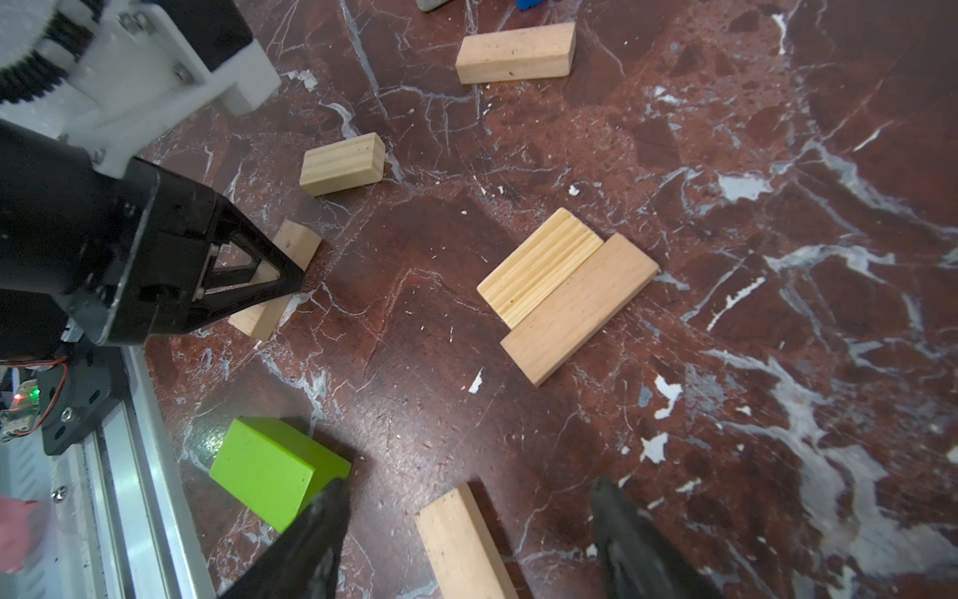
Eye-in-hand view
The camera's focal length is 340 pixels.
1. Which side edge of the image is the slanted block seen at (344, 165) not nearer to than the wood block seen at (616, 271), right or left?
(A) left
(B) right
(B) right
2. If the slanted block seen at (344, 165) and the wood block seen at (616, 271) were both pushed leftward across the camera's view, which of the wood block seen at (616, 271) or the slanted block seen at (344, 165) would be in the lead?
(A) the wood block
(B) the slanted block
(B) the slanted block
3. Trimming the picture strip by strip from its top, does the wood block seen at (616, 271) survive longer than the slanted block seen at (344, 165)?
(A) yes
(B) no
(A) yes
4. Flicking between left and right images of a stereo camera here, which would appear to jump less: the wood block seen at (616, 271) or the slanted block seen at (344, 165)?
(A) the slanted block
(B) the wood block
(A) the slanted block
